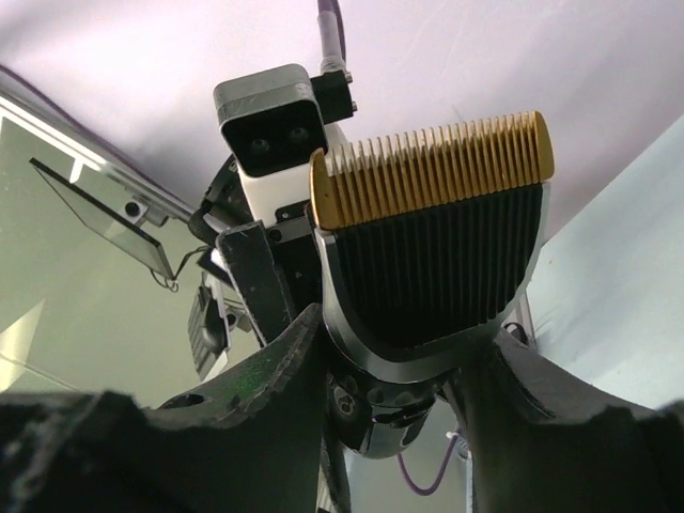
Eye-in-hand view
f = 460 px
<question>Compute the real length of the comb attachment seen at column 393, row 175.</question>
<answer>39 mm</answer>
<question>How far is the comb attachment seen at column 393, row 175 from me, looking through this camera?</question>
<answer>72 mm</answer>
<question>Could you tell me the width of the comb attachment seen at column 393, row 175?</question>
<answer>12 mm</answer>
